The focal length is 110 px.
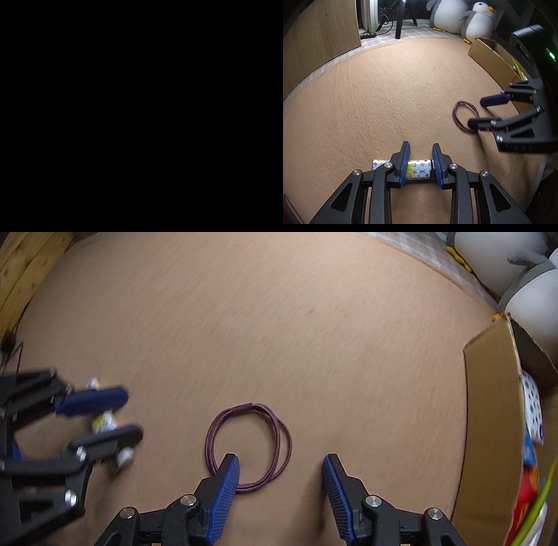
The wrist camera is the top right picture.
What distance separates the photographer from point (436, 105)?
161 mm

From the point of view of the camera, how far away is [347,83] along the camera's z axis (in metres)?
0.161

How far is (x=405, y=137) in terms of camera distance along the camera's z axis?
0.442 feet

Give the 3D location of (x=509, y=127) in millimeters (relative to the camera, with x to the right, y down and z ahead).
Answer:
(88, 10, 78)

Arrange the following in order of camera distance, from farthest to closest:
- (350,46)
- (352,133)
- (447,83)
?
(350,46) > (447,83) > (352,133)

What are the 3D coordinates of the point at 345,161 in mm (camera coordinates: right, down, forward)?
(-102, 59, 107)

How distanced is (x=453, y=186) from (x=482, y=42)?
1.001 ft

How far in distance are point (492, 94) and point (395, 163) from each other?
23.2cm

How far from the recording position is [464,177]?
6.1 cm

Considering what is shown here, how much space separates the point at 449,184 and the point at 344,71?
268 millimetres

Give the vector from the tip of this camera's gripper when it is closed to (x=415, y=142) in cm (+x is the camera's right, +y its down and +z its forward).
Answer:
(-0.7, -0.4, 0.3)

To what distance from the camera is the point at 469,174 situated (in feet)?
0.232

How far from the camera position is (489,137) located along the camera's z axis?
15.0cm

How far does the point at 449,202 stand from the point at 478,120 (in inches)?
4.57

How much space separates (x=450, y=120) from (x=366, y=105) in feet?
0.421

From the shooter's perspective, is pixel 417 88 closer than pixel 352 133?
No

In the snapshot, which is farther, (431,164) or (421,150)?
(421,150)

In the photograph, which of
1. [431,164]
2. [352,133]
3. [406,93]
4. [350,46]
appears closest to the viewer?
[431,164]

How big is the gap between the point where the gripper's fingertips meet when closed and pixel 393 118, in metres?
0.052

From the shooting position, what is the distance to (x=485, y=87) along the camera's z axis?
0.200 meters

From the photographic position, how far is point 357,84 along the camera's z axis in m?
0.161

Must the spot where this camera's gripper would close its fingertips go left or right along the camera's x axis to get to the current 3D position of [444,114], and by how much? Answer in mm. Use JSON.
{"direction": "right", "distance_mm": 35}

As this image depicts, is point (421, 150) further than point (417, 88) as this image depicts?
No

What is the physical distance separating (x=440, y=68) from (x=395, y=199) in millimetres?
239

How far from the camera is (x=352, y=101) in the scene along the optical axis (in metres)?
0.146

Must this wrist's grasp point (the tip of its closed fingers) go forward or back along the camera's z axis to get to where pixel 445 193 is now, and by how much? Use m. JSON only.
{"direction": "back", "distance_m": 0.023}

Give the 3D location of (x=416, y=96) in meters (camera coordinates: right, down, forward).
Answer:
(-0.007, -0.033, 0.164)
